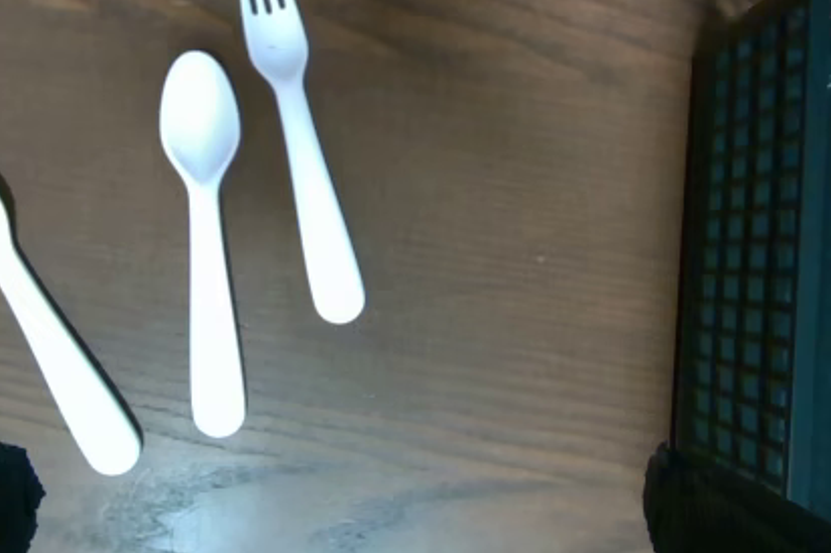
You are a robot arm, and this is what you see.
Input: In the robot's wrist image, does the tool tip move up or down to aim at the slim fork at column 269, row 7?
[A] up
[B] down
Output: [A]
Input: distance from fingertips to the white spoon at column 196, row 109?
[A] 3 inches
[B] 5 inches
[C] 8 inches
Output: [C]
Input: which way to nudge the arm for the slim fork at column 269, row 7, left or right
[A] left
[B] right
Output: [A]
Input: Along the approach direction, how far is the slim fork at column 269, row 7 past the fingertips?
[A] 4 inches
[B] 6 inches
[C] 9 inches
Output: [C]
